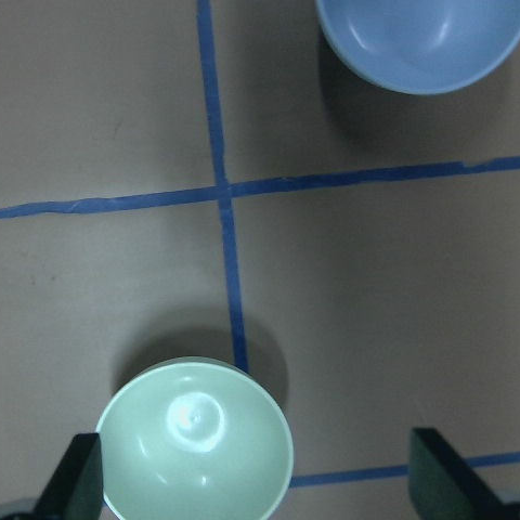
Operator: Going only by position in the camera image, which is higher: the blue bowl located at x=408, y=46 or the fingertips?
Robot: The blue bowl located at x=408, y=46
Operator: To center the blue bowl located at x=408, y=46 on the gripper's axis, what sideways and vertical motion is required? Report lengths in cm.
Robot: Right: 11.9 centimeters / up: 18.2 centimeters
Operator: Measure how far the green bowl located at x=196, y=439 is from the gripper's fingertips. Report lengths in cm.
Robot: 24.3 centimeters
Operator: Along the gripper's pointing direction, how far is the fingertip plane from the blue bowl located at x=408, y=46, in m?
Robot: 0.202 meters
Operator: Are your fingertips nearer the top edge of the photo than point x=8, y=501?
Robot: Yes
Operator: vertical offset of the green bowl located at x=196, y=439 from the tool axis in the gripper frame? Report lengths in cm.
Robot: Down: 10.5 centimeters
